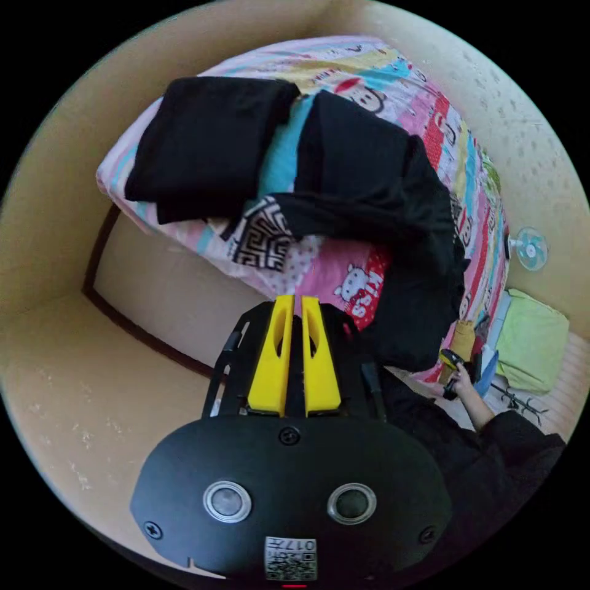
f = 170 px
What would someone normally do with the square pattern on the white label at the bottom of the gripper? It is a QR code, normally scanned with a camera to read the information stored in it.
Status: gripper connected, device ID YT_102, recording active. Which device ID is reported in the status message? YT_102
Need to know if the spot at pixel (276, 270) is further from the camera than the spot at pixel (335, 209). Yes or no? yes
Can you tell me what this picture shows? A gripper with yellow fingers is held in front of dark clothing laid on a colorful cartoon-print bed covering.
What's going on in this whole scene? A wide round view looks past a black gripper with two yellow fingers toward a bed with a bright cartoon-print covering. Black garments are laid out on top, one of them with a black-and-white patterned part. Off to the right, a person's hand holds something yellow and black, and a light green item sits nearby.
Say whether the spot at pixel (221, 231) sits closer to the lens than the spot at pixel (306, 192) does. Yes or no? no
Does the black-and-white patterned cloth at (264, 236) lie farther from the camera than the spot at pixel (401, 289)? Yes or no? no
